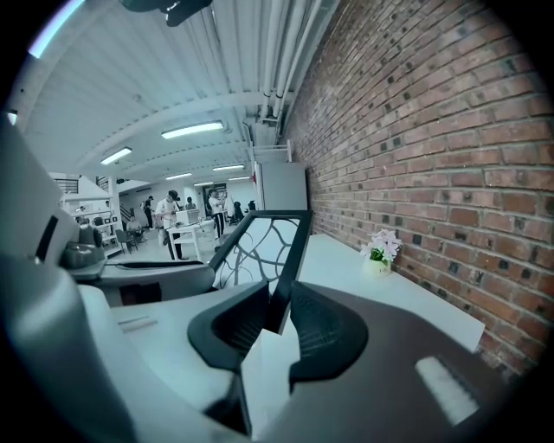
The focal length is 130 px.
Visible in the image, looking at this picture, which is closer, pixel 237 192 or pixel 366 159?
pixel 366 159

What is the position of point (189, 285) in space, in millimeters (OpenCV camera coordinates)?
(-72, 54, 86)

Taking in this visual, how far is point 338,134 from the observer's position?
31.04 inches

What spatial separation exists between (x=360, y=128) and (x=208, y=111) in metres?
2.560

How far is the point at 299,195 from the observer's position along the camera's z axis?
1.413 m

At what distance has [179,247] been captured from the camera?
7.057 ft

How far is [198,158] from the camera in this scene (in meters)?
3.674

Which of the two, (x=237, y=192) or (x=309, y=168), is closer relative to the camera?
(x=309, y=168)

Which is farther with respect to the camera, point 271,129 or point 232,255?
point 271,129

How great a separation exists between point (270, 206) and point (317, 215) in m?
0.506

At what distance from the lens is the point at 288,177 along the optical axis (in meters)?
1.369

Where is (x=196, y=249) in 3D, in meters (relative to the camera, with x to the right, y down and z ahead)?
(-1.322, 0.511, 1.849)

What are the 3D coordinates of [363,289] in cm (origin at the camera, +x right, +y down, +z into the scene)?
(31.5, 27.0, 40.4)

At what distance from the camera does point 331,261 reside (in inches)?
25.75

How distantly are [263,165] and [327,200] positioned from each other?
2.422 ft

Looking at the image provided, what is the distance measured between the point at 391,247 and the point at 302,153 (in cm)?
148.4

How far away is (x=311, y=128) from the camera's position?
3.903 feet

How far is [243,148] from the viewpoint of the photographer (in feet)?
11.649

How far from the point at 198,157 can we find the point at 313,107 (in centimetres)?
401.2

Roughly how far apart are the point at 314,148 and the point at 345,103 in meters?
0.588

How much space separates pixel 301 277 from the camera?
1.797ft

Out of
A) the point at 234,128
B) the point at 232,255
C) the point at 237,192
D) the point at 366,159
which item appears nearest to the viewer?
the point at 232,255

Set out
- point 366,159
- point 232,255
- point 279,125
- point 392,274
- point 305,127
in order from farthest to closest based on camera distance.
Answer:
point 279,125 → point 305,127 → point 366,159 → point 392,274 → point 232,255
